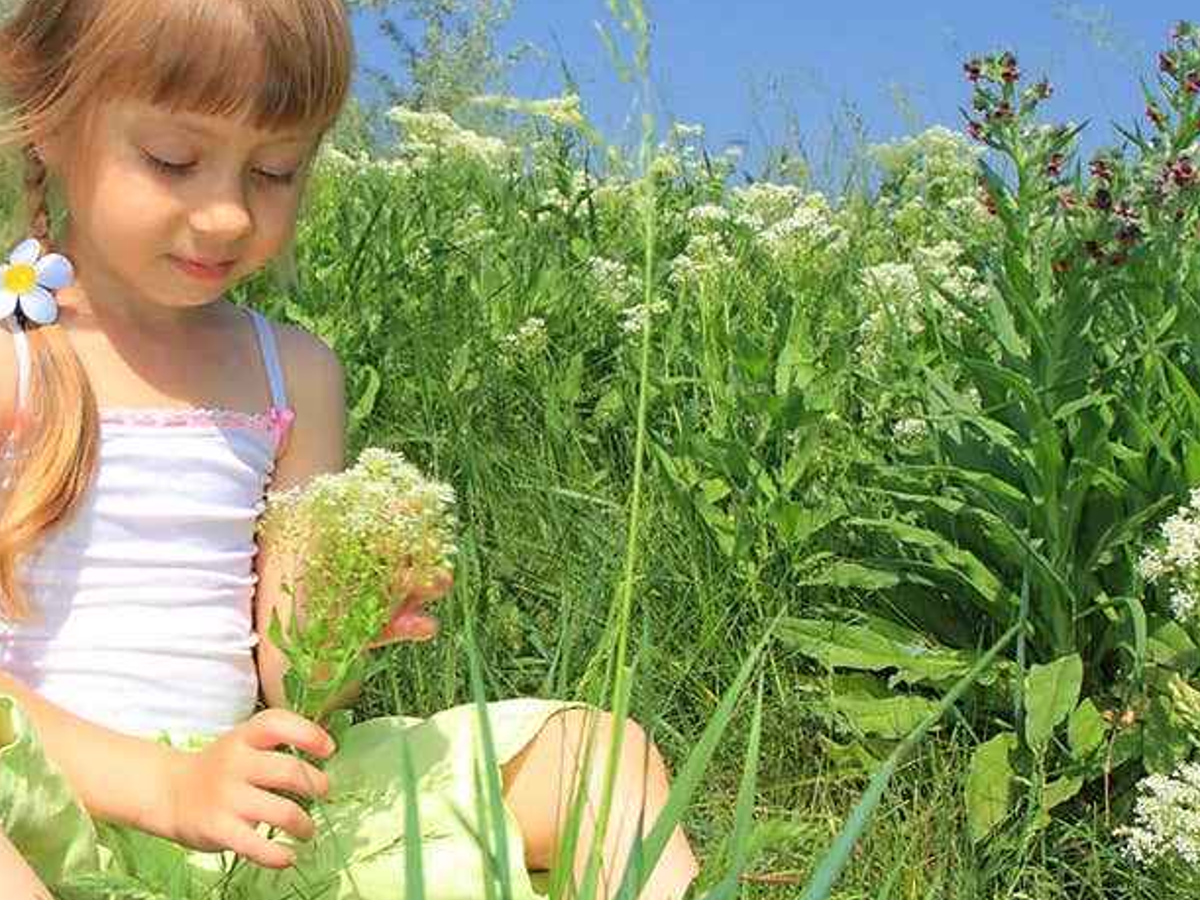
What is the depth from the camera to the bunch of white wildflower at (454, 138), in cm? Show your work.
Edge pixels: (392, 131), (509, 148)
Physical size across the view ≈ 9.3 cm
Size in pixels = √((509 − 392)² + (148 − 131)²) = 118 px
Focal length ≈ 2600 px
Distance from the camera = focal length × physical size ÷ size in pixels = 2600 × 9.3 ÷ 118 = 204.9 cm
